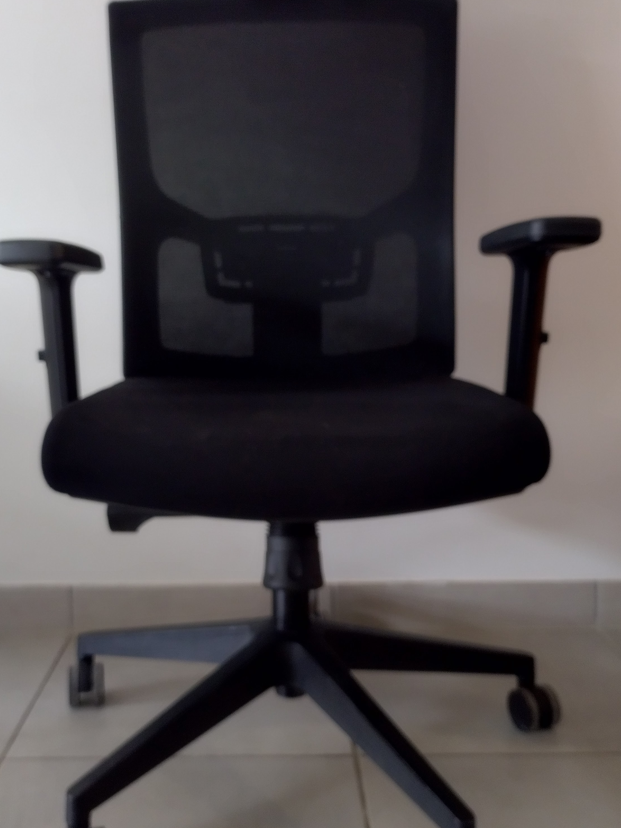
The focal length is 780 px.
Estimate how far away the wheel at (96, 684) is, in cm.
111.7
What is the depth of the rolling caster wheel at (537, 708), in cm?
104.2
